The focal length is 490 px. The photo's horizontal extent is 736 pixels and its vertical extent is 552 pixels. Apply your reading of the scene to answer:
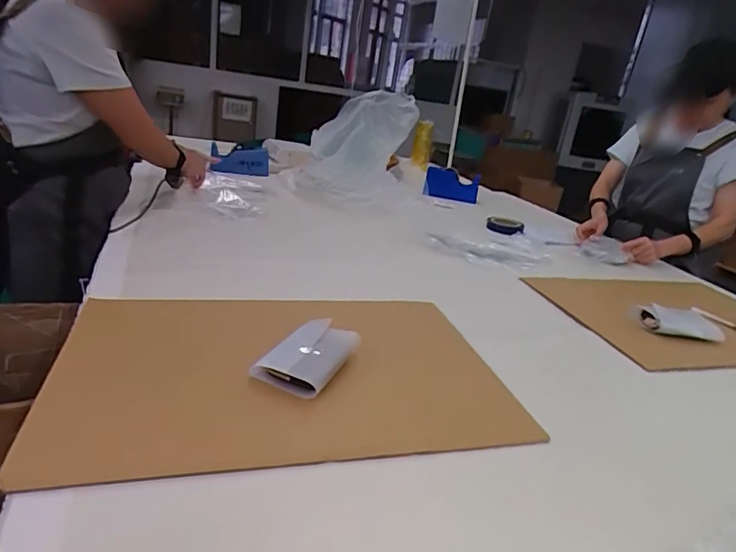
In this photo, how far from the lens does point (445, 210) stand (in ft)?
5.026

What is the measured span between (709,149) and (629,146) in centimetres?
20.7

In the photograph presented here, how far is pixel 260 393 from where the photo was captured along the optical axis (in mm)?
757

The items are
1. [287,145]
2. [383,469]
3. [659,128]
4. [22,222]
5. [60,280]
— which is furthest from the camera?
[287,145]

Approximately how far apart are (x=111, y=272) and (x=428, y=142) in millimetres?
1736

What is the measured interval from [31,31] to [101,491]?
81.2cm

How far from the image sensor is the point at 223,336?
75.3 centimetres

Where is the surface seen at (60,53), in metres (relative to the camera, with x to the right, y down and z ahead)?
(-0.547, -0.396, 0.878)

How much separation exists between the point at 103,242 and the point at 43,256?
14.0 cm

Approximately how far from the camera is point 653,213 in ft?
4.648

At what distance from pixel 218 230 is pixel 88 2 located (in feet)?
3.987

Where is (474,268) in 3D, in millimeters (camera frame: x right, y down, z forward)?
(242, -17, 1121)

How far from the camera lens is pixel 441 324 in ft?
2.470

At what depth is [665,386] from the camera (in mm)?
752

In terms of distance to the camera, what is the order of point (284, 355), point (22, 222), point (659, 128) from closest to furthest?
point (284, 355)
point (22, 222)
point (659, 128)

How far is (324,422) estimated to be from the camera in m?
0.721

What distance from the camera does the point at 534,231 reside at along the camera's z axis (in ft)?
4.644

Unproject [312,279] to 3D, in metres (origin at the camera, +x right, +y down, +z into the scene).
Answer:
(-0.115, 0.008, 1.017)

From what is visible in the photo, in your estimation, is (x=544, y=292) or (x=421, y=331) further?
(x=544, y=292)

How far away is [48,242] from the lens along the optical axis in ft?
3.303

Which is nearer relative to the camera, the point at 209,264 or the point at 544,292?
the point at 209,264

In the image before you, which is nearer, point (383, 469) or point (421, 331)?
point (383, 469)

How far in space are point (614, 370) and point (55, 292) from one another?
1.125m
